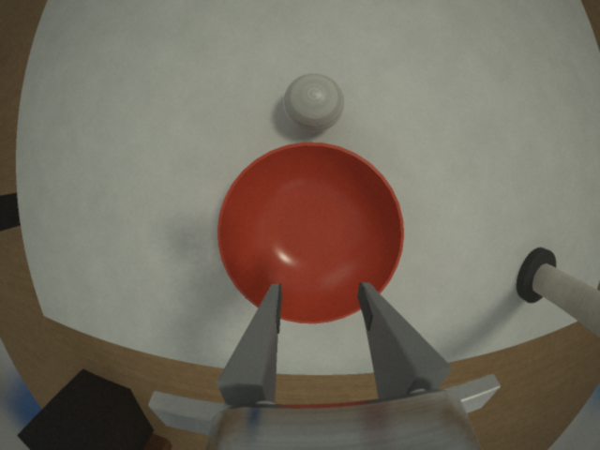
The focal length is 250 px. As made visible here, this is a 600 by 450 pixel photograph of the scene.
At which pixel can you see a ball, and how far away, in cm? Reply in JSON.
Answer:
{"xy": [313, 102], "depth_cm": 20.2}

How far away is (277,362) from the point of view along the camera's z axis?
0.324m

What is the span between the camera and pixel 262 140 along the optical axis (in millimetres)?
267

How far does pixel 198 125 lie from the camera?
0.266 metres

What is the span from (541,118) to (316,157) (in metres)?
0.361

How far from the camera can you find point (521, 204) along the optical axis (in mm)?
264

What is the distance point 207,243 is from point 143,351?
250 millimetres

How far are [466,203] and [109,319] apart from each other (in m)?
0.571

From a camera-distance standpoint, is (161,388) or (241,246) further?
(161,388)

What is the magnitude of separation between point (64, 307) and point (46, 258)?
107 millimetres

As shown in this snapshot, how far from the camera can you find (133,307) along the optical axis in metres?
0.321

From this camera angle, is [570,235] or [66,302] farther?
[66,302]

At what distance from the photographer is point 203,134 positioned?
0.268 meters

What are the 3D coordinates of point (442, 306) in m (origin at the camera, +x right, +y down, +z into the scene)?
(0.195, 0.110, 0.297)

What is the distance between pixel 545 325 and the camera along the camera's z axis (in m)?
0.301

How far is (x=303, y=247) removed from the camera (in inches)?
11.20

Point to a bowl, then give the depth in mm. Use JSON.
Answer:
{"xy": [310, 230], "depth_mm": 280}

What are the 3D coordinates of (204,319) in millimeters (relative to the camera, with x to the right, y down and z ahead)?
(-130, 129, 316)

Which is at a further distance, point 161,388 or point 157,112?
point 161,388
